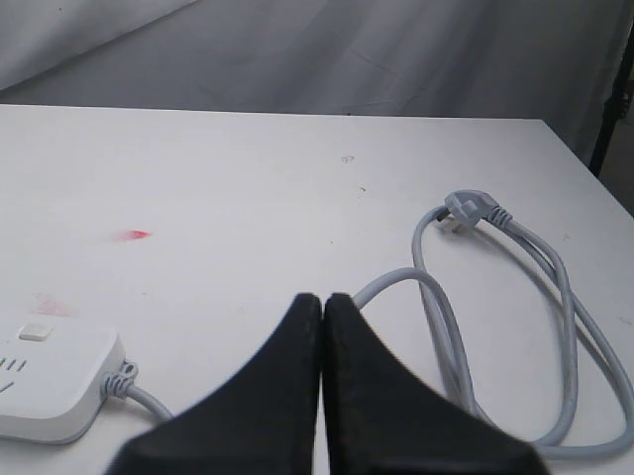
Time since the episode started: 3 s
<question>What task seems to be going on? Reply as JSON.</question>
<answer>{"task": "handling a power strip and its cord"}</answer>
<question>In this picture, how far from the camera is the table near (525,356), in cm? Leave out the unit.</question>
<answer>34.0</answer>
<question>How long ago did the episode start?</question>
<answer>The episode started 3 s ago.</answer>
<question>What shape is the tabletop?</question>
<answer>Rectangular</answer>
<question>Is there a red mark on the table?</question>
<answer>Yes, there is.</answer>
